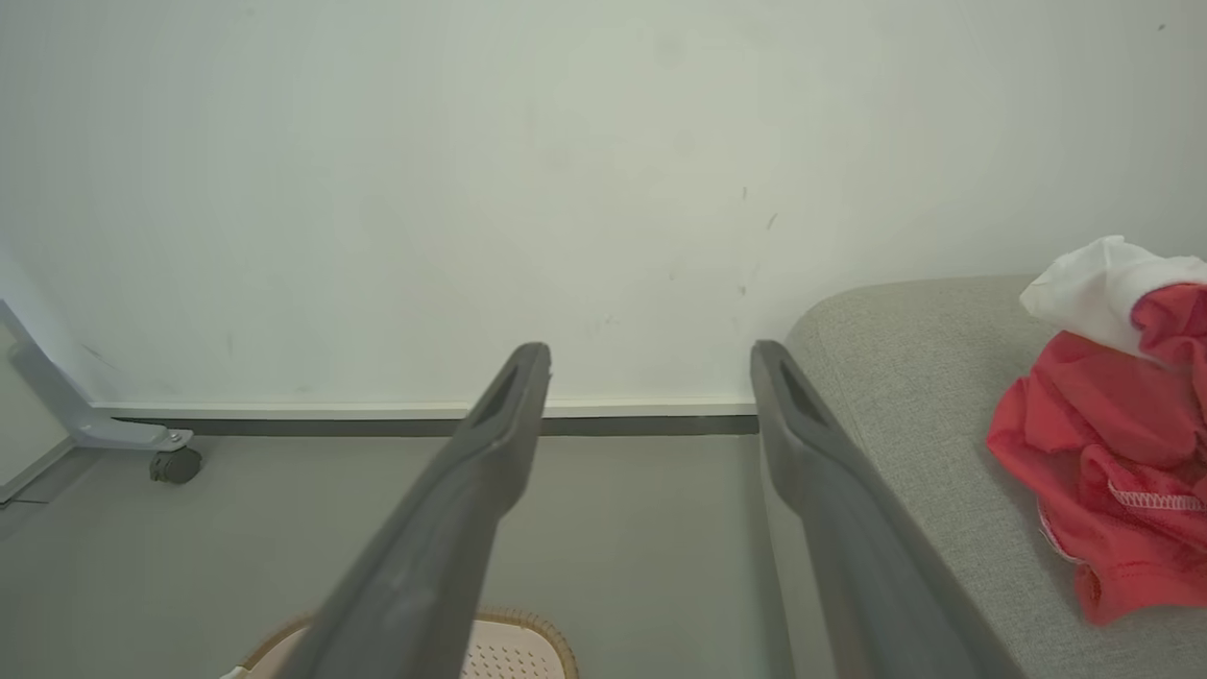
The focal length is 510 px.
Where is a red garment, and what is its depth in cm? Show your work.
Location: (1179, 430)
Edge pixels: (1161, 257), (1161, 604)
Span in pixels = 604 - 257 = 347 px
True span ≈ 15.0 cm
Distance = focal length * true span / span in pixels = 510 * 15.0 / 347 = 22.0 cm
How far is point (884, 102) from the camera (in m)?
0.522
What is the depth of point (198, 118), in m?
0.578
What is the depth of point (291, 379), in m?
0.797
